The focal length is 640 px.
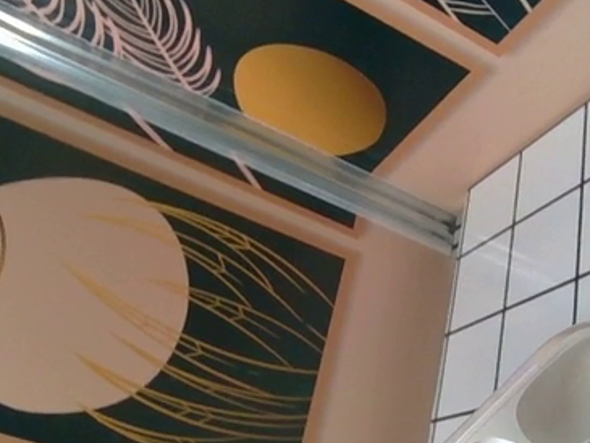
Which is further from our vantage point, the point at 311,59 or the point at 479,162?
the point at 479,162

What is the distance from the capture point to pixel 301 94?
738 mm

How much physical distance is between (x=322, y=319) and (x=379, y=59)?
299mm

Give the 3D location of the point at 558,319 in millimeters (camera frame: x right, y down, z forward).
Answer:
(230, 84, 533)

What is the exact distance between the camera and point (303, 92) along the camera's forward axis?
735 millimetres

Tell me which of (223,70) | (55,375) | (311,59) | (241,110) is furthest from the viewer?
(241,110)

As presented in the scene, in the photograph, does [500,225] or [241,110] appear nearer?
[500,225]

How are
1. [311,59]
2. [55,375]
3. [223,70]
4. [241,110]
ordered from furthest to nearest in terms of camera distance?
1. [241,110]
2. [223,70]
3. [311,59]
4. [55,375]

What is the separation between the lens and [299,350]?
0.729 meters

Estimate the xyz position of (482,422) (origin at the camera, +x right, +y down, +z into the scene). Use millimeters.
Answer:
(37, 39, 118)

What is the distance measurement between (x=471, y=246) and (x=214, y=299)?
303 mm

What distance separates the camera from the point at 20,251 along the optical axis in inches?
26.36

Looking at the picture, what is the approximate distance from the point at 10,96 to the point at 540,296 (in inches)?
23.27

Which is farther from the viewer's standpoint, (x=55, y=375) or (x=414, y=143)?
(x=414, y=143)

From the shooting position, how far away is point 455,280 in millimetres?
738

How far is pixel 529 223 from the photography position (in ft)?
2.090

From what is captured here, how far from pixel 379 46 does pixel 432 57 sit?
54 millimetres

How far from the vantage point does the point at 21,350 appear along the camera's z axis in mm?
630

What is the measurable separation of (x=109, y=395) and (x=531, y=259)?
1.440 ft

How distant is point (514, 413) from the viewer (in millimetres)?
116

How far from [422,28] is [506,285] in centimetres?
26.4

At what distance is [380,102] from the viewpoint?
71.9 centimetres

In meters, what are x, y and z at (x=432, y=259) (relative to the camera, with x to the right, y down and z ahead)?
(0.186, 0.051, 0.849)
